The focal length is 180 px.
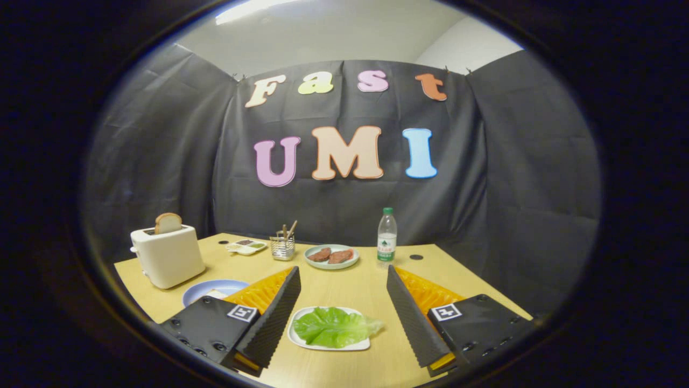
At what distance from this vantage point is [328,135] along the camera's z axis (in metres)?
0.904

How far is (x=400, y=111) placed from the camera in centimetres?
86.2

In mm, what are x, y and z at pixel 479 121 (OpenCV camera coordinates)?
(813, -568, 764)

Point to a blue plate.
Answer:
(202, 289)

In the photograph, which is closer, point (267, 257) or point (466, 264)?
point (267, 257)

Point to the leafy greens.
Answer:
(335, 326)

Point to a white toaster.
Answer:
(166,257)

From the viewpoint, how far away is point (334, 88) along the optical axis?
88.9cm

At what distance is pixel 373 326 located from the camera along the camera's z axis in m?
0.252

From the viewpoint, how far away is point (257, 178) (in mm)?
953

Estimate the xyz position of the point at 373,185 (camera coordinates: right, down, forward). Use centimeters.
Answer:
(12.2, -9.0, 89.9)

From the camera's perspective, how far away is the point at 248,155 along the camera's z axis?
952mm

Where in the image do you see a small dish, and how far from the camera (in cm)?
(246, 246), 69.6 cm

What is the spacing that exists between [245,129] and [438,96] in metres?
1.288

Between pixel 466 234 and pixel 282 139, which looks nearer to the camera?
pixel 466 234

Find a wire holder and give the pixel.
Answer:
[281,247]

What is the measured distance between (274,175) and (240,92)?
3.016 feet

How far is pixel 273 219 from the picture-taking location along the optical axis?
3.136 ft

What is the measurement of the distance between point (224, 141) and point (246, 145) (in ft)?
0.643

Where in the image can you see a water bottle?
[387,235]

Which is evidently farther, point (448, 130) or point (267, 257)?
point (448, 130)

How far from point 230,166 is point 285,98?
0.628 meters

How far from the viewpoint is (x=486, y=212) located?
0.792m
